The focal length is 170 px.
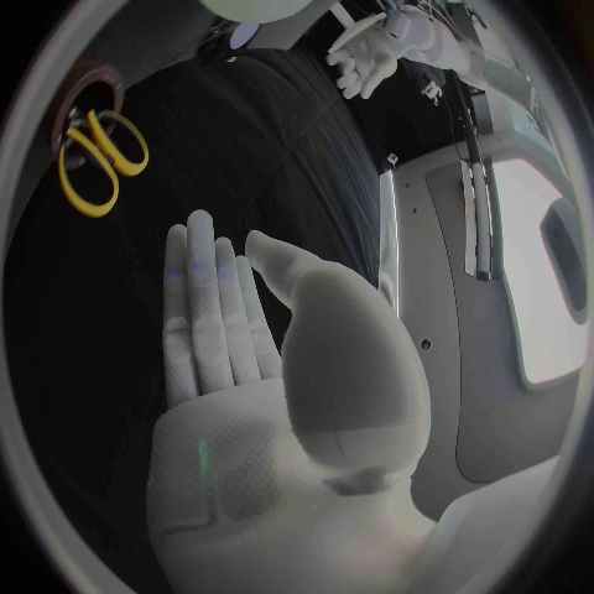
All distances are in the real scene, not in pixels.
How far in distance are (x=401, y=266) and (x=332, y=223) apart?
0.961m

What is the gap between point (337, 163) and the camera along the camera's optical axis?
1.198 m

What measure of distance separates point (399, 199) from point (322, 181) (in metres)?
1.525

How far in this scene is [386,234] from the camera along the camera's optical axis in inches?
69.26

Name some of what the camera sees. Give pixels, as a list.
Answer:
- scissors (102, 154)

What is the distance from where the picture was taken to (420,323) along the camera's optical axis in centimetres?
114.9

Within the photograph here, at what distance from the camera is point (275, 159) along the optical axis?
0.715 metres

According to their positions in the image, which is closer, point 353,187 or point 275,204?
point 275,204

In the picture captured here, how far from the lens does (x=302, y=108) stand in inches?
36.64

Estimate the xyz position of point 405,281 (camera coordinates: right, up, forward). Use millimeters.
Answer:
(1089, 114, 1395)

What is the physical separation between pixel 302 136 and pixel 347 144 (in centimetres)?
88.2

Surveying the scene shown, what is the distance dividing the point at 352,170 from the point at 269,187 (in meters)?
1.191

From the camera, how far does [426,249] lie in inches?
52.65

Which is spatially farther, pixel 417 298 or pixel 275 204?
pixel 417 298

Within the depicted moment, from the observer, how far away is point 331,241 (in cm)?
102.3

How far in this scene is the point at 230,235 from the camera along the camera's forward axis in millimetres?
550

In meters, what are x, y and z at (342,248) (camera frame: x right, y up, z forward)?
(0.351, 0.271, 1.126)
